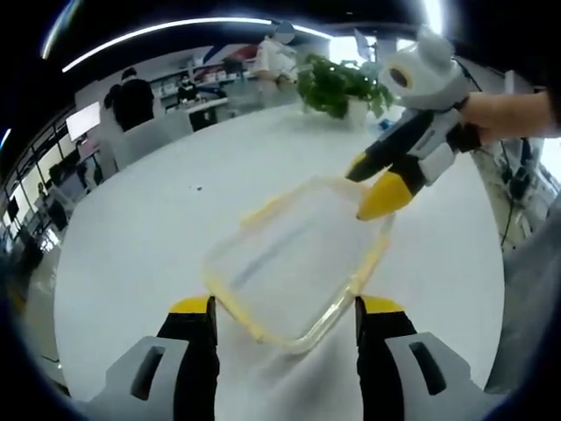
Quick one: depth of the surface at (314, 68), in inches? 19.0 inches.
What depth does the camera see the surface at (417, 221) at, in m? 0.244 metres.
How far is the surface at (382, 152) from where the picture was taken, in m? 0.184 metres.
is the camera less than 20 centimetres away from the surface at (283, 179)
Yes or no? No.
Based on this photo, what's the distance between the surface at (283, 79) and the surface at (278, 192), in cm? 121.5 centimetres.
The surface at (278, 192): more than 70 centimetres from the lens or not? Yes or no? No.
